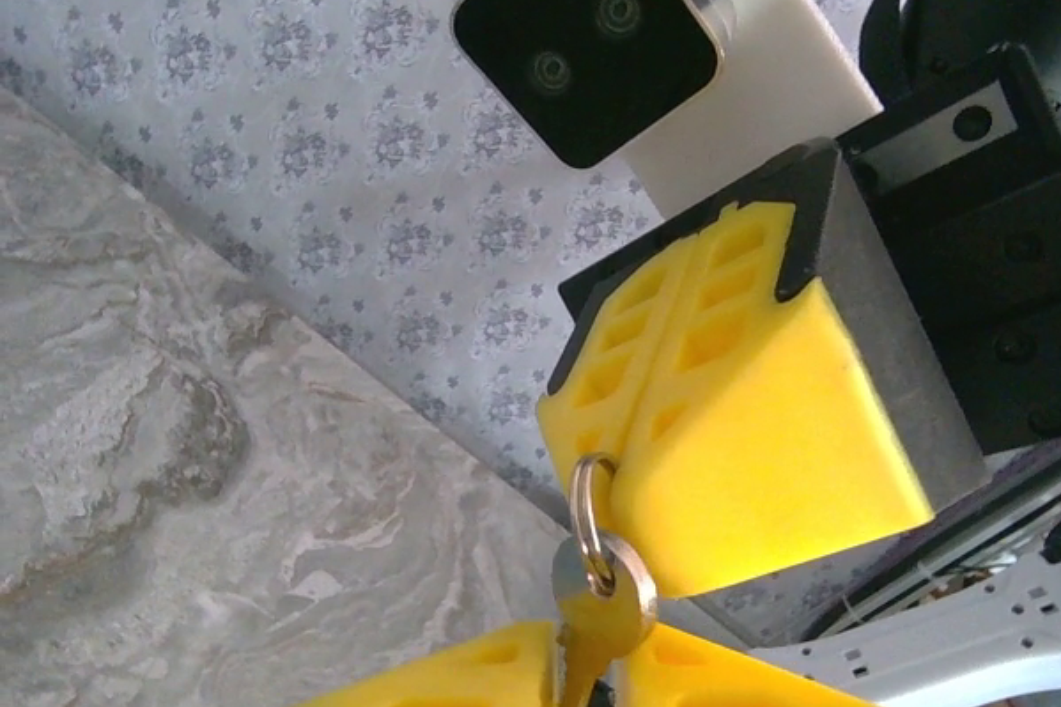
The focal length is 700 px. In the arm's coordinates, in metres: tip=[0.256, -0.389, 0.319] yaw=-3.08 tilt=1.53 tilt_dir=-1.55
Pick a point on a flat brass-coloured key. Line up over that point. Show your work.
Flat brass-coloured key: pixel (594, 640)
Going straight down, the gripper lands at: (585, 657)
Offset right in the image ~ -0.005 m
Offset up in the image ~ -0.006 m (as if seen from straight overhead; perspective puts the point's pixel above the landing spot)
Image right, in the arm's axes = (cos(yaw), sin(yaw)) = (cos(-3.08), sin(-3.08)) = (-0.998, -0.062)
Image up, in the arm's axes = (-sin(yaw), cos(yaw)) = (0.062, -0.998)
Move = offset right * image right + offset up * image up = -0.005 * (-0.998, -0.062) + (-0.006) * (0.062, -0.998) = (0.005, 0.006) m
Target = tip + move = (0.256, -0.389) + (0.005, 0.006) = (0.261, -0.383) m
Distance to move = sqrt(0.005**2 + 0.006**2) = 0.008 m
Lined up to begin with (within 0.02 m)? 0.008 < 0.02, so yes
